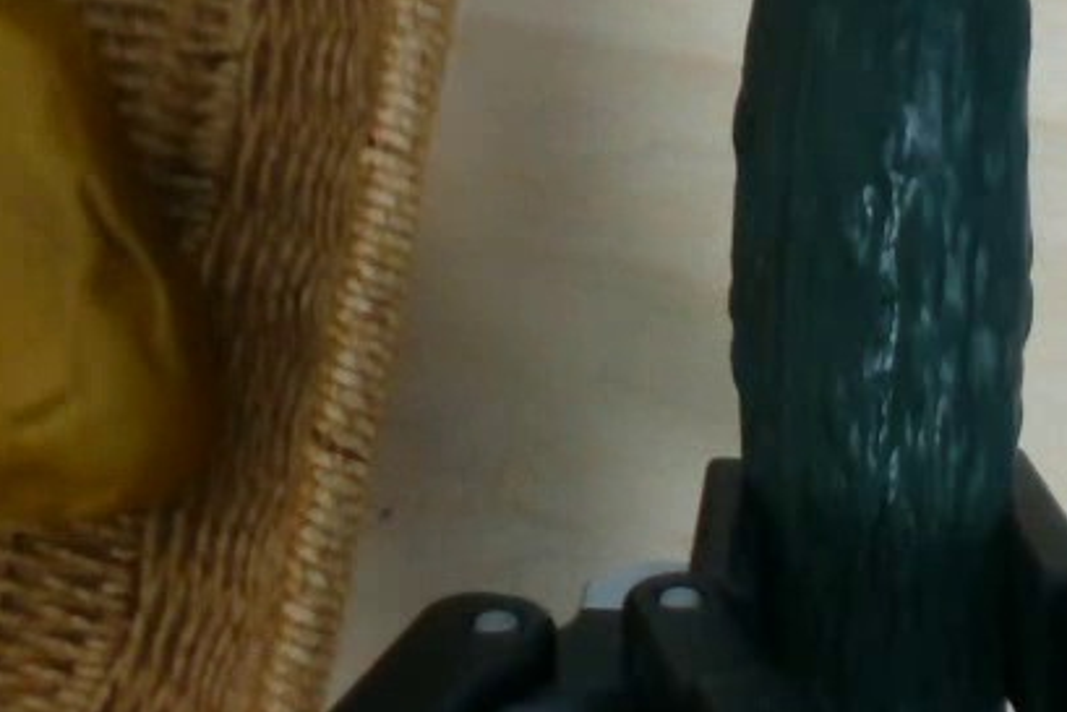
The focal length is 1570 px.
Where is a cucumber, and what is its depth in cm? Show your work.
Pixel: (883, 204)
Opposite edges: (734, 259), (1029, 259)
Size in pixels = 1029 - 734 = 295 px
Actual size ≈ 3.2 cm
Depth = focal length × actual size / size in pixels = 1570 × 3.2 / 295 = 17.0 cm
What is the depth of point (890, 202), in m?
0.167
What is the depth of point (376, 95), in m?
0.235
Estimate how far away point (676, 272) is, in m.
0.310
